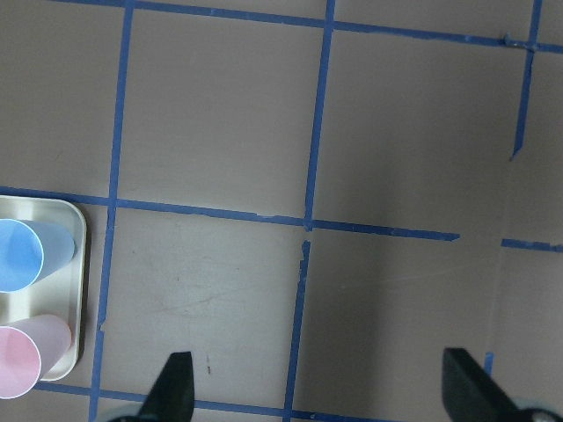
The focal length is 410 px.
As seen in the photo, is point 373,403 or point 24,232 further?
point 373,403

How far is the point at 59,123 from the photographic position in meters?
0.492

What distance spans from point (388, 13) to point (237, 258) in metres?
0.345

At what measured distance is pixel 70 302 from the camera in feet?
1.639

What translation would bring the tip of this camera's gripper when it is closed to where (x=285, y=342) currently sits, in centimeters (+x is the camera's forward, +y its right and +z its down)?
(34.4, -1.1, 10.3)

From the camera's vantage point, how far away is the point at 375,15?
0.485m

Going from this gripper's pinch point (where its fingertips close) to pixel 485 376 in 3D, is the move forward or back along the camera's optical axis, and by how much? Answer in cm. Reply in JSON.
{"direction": "back", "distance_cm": 3.8}

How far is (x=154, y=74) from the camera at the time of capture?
1.605 feet

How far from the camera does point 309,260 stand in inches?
19.65

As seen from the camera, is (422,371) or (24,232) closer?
(24,232)

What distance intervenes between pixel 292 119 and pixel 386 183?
13.8cm

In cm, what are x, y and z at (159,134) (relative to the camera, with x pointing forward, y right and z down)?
(49.3, -15.0, -9.4)

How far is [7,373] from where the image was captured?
44.4 cm

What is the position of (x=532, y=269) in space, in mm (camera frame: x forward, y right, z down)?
(499, 305, 70)

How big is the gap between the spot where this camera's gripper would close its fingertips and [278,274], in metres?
0.341

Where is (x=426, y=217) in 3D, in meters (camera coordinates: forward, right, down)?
(0.496, 0.173, 0.006)

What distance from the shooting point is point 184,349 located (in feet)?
1.657

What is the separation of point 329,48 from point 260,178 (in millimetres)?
176

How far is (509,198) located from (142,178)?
0.447 metres

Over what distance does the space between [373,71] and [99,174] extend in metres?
0.353

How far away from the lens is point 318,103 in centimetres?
49.0

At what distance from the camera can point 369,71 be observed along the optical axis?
488mm

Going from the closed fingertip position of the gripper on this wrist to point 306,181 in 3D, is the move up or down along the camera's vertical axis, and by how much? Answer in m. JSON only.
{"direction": "up", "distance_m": 0.095}

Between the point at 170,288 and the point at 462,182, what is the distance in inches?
14.92
